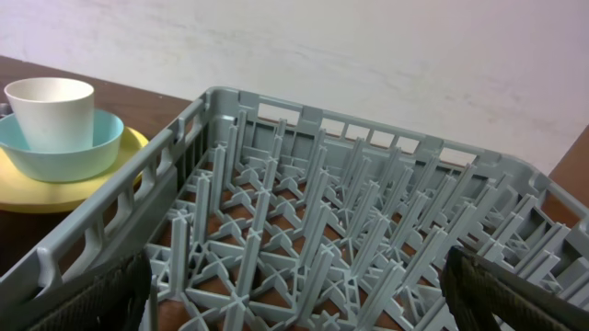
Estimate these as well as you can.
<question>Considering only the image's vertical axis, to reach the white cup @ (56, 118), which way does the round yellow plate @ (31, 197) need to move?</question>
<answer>up</answer>
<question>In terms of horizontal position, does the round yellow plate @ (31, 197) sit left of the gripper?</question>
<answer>Yes.</answer>
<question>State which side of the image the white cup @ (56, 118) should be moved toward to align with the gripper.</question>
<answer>right</answer>
